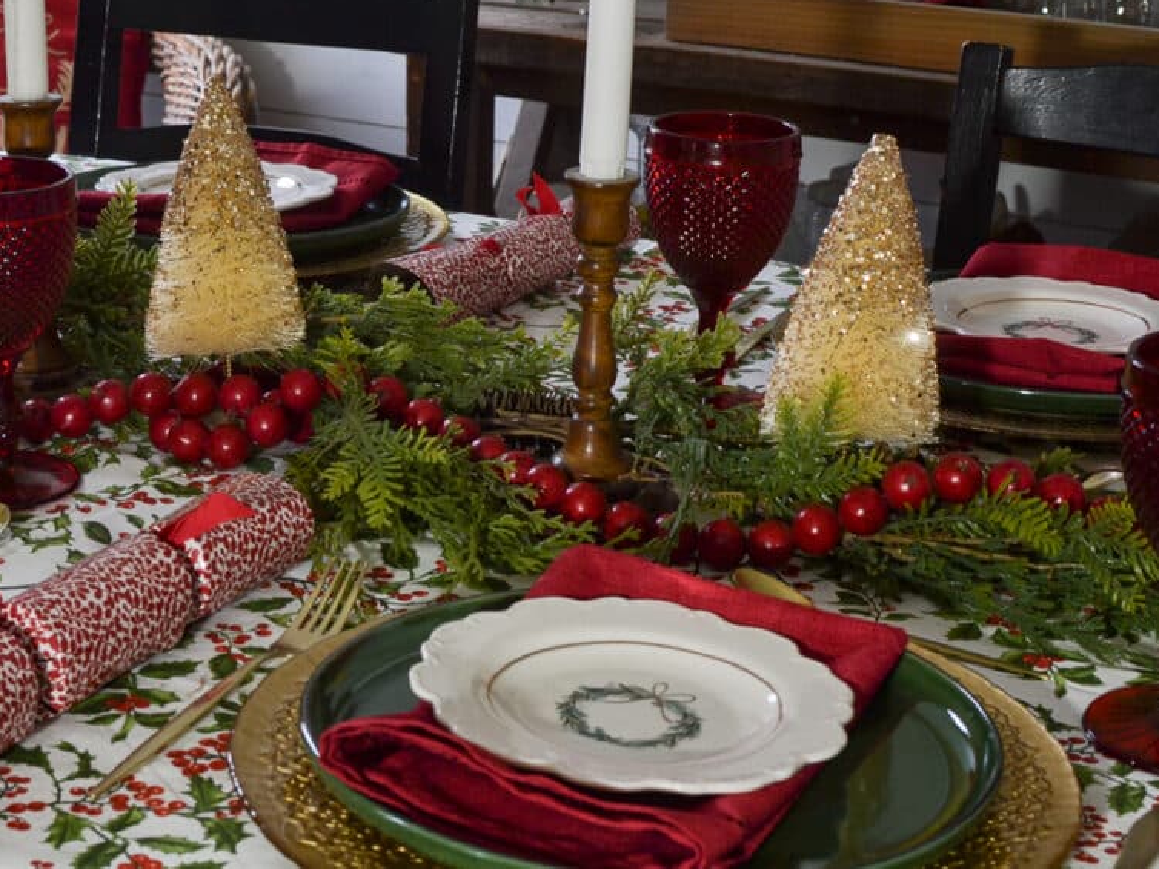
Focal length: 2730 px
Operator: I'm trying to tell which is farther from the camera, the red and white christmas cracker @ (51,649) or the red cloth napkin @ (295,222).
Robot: red cloth napkin
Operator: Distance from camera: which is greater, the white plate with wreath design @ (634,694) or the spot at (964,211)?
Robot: spot at (964,211)
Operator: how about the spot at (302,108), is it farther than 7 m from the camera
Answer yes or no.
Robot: no
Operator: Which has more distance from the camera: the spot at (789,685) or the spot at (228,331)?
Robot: spot at (228,331)
